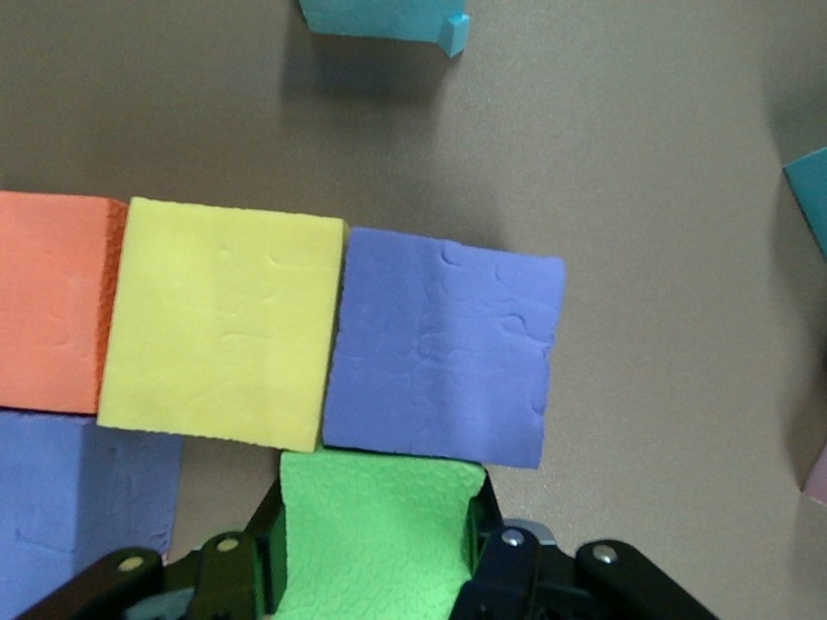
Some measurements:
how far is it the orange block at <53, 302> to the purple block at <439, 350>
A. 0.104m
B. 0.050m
A
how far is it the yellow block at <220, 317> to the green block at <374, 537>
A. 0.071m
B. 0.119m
A
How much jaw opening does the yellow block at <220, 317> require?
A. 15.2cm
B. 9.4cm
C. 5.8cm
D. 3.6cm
C
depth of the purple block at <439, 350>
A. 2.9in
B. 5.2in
B
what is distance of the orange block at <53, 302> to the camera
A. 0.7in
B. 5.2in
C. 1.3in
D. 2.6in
B
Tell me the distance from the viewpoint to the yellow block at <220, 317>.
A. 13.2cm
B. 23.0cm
A
